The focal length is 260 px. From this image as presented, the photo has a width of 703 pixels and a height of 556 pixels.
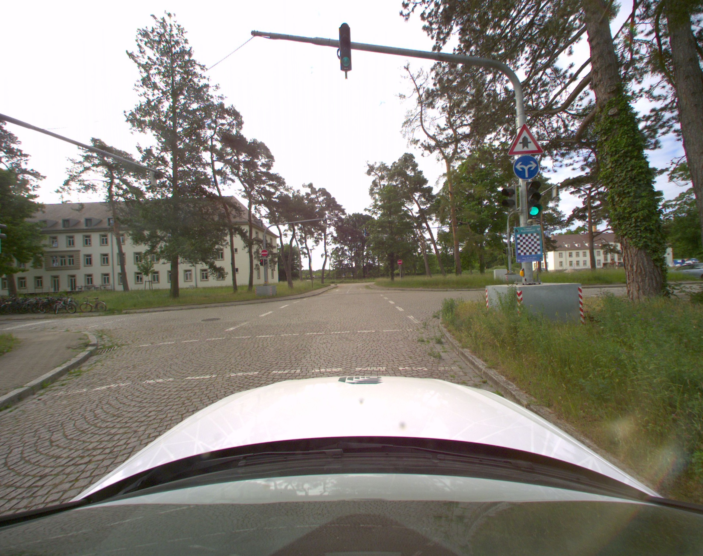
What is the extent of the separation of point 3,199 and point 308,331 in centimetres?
2919

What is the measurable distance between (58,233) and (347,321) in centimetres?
6547

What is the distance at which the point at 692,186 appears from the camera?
639cm

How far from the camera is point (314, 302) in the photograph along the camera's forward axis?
1729cm

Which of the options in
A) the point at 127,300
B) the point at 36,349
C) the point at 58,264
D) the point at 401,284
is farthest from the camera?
the point at 58,264

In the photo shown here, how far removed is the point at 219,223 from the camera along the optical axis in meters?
23.2

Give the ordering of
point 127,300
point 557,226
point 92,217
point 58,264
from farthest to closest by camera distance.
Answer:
point 557,226 > point 92,217 > point 58,264 > point 127,300

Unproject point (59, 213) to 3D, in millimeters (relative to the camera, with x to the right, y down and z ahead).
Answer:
(-59050, -12403, 52265)

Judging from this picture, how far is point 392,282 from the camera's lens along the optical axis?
35179mm

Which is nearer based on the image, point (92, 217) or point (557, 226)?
point (92, 217)

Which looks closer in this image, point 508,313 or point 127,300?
point 508,313

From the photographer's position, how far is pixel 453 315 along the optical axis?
7278 millimetres

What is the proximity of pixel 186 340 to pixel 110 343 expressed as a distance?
2743mm

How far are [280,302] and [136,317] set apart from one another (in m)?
7.61

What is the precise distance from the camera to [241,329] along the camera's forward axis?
28.4ft

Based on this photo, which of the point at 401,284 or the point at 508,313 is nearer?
the point at 508,313

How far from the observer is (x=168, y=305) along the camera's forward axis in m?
18.3

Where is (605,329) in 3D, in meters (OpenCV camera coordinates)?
(4.08, 0.85, 4.31)

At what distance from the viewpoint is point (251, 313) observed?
12.7 metres

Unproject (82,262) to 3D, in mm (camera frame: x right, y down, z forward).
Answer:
(-48823, -2413, 46840)

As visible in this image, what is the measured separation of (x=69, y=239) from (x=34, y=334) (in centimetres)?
5464

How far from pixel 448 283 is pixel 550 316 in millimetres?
21427

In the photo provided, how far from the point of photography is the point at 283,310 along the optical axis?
13.2 metres
